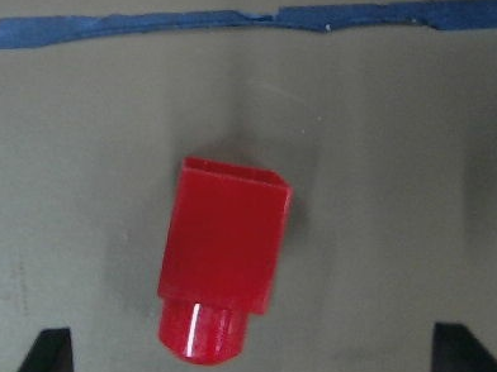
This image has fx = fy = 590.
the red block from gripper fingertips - 33 millimetres
